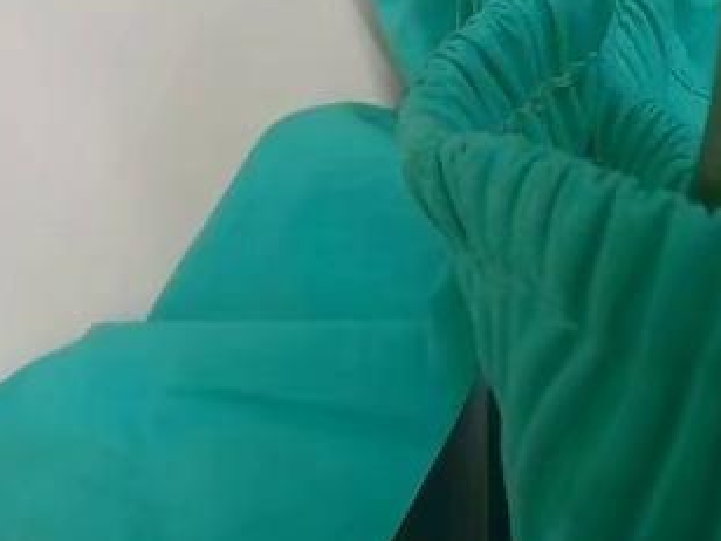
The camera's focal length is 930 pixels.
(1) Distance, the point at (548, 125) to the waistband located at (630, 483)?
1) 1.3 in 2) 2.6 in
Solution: 1) 1.3 in
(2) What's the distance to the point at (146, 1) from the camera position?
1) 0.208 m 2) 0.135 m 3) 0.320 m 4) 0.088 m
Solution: 1) 0.208 m
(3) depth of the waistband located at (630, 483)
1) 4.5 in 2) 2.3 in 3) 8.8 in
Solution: 2) 2.3 in
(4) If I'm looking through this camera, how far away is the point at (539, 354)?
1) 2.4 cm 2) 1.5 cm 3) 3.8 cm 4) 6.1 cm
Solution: 4) 6.1 cm
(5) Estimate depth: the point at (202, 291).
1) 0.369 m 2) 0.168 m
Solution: 2) 0.168 m
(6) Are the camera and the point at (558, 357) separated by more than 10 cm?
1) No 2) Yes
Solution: 1) No
